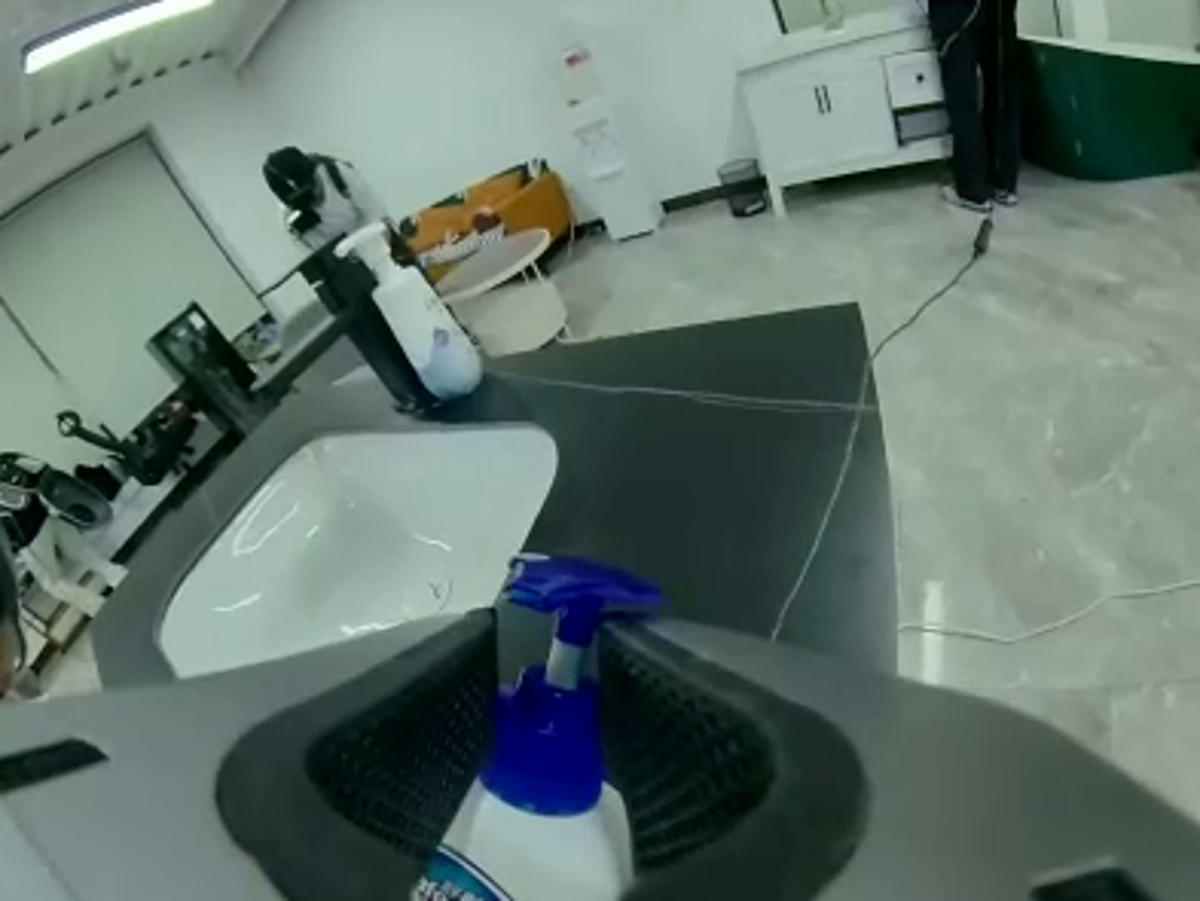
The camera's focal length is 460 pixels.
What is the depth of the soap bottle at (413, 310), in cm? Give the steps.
Actual size ≈ 17.2 cm
Edges: (359, 230), (468, 393)
Size in pixels = sqrt((468 - 359)^2 + (393 - 230)^2) = 196 px
Distance from the camera = focal length * actual size / size in pixels = 460 * 17.2 / 196 = 40.4 cm
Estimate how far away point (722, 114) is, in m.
2.31
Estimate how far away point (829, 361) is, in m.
0.26
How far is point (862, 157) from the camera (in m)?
1.77
